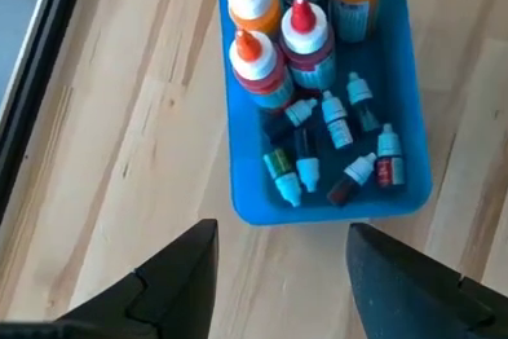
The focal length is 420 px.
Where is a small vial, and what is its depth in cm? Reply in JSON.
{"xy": [334, 110], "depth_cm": 32.4}
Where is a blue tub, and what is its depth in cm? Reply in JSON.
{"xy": [380, 58], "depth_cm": 32.9}
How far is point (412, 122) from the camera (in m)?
0.27
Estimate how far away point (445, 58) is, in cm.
32.3
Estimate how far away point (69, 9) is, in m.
0.40
